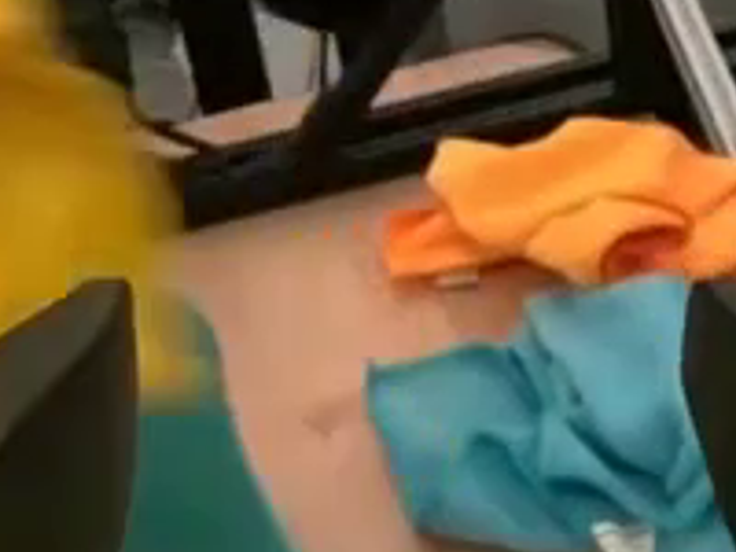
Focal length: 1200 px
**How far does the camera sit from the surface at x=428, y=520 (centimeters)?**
about 46.8 centimeters

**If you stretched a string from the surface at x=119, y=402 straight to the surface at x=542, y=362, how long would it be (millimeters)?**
about 433 millimeters

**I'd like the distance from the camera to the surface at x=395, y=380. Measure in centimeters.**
about 55.6 centimeters

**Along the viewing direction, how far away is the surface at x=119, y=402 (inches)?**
about 3.8 inches

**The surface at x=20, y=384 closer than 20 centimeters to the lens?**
yep

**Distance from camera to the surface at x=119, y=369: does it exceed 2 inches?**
yep

